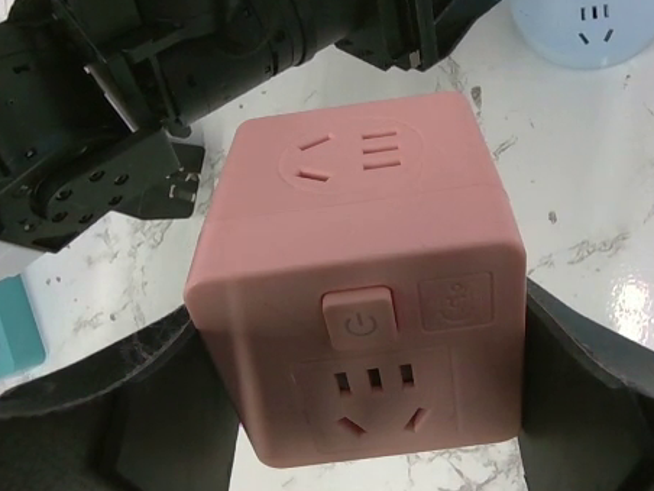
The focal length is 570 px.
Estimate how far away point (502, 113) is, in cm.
37.5
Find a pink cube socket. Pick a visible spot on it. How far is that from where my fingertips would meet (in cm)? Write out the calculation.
Where the fingertips would meet: at (376, 282), depth ≈ 14.9 cm
Pink cube socket: at (355, 294), depth ≈ 9.9 cm
Forward = object depth - fingertip depth = 9.9 - 14.9 = -5.0 cm
Right of the fingertips ≈ -0.3 cm
Down from the fingertips ≈ -0.5 cm
Straight-line distance = √(forward² + right² + down²) = √((-5.0)² + (-0.3)² + (-0.5)²) = 5.0 cm
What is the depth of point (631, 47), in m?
0.32
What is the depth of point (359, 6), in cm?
27.8
